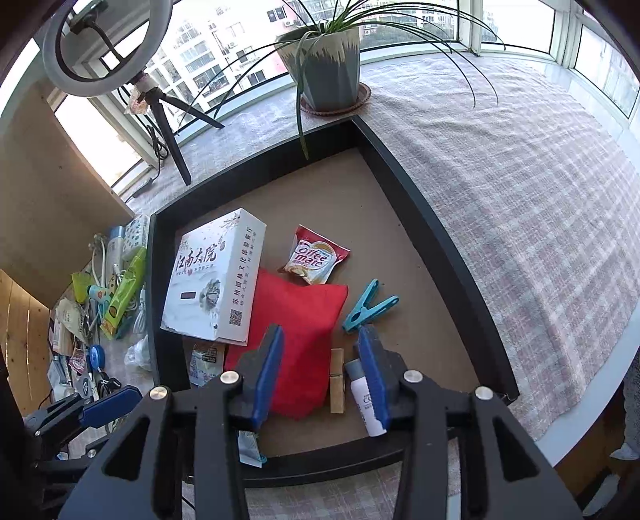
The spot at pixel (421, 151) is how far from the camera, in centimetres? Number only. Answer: 27.8
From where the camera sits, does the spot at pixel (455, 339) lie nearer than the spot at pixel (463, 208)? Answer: yep
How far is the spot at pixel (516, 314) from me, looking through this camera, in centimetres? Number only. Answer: 17.9
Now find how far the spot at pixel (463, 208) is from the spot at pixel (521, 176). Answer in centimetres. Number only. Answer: 12.0
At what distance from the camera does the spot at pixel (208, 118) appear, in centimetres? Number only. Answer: 38.6
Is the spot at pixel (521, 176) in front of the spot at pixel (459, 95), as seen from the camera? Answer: yep
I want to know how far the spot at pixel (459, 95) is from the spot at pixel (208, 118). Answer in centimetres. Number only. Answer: 48.3
